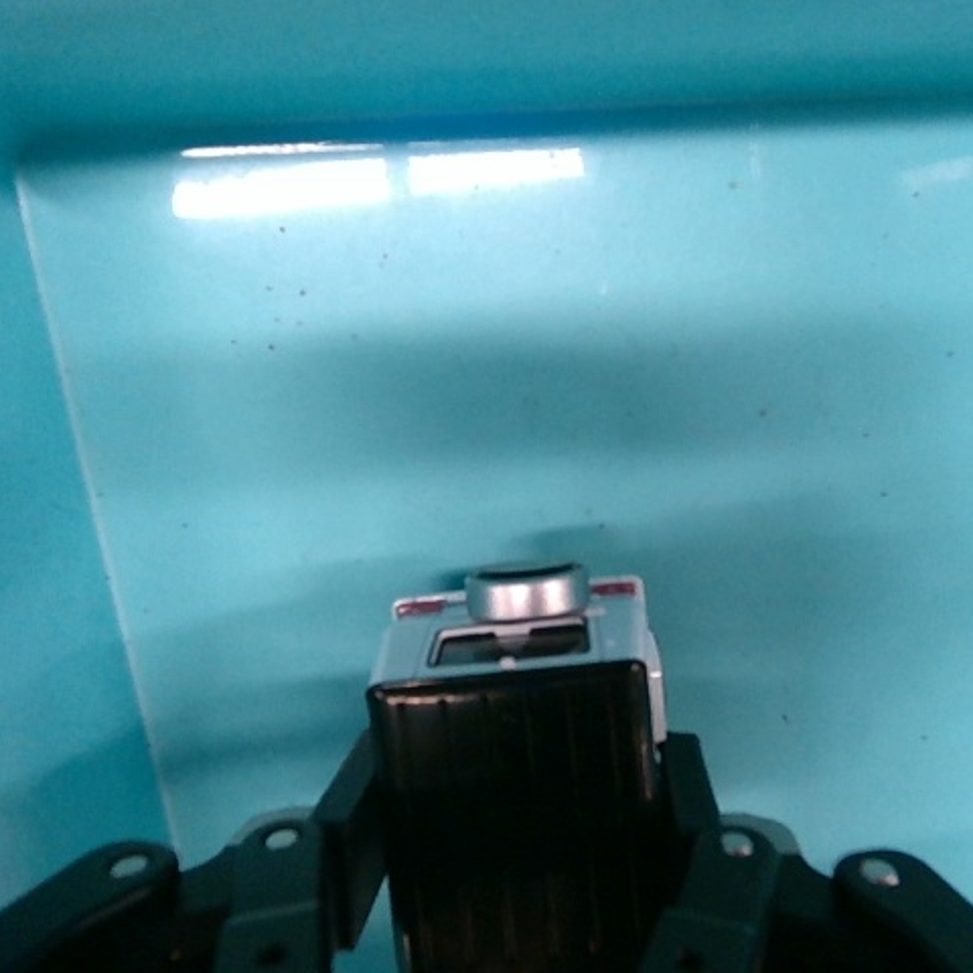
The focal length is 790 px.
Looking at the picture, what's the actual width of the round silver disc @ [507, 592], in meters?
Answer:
0.011 m
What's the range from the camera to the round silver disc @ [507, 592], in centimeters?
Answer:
14.7 cm
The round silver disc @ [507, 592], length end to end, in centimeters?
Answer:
2.3 cm
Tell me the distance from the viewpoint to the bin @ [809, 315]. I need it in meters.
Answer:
0.173 m
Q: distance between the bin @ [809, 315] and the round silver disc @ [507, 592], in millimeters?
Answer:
90 mm
